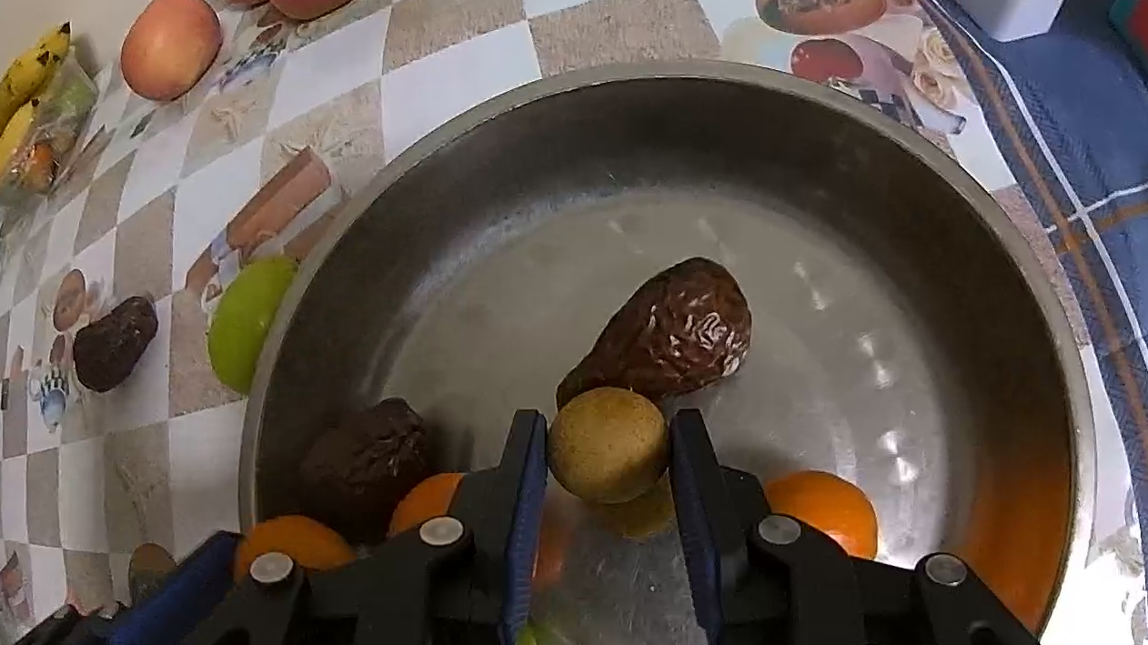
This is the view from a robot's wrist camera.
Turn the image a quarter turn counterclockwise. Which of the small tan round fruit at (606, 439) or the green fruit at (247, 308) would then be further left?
The green fruit
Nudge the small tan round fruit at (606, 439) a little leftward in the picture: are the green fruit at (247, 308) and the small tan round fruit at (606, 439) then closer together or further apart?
Closer together
